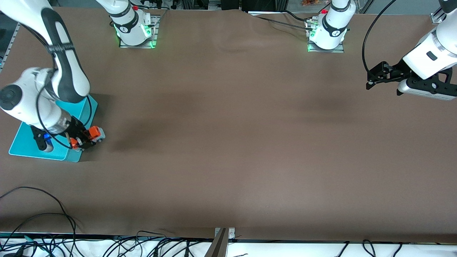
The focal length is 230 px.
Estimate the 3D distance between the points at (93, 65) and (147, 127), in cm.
47.2
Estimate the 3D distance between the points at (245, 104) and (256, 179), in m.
0.364
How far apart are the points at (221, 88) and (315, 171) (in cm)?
59.4
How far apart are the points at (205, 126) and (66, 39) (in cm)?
61.7
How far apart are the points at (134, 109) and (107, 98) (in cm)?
15.9
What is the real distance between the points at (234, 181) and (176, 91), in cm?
53.2
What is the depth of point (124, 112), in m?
1.128
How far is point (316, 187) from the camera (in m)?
1.019
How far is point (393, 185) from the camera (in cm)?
102.4
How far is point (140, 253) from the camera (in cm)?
93.4
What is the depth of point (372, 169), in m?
1.047
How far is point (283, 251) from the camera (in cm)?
94.4
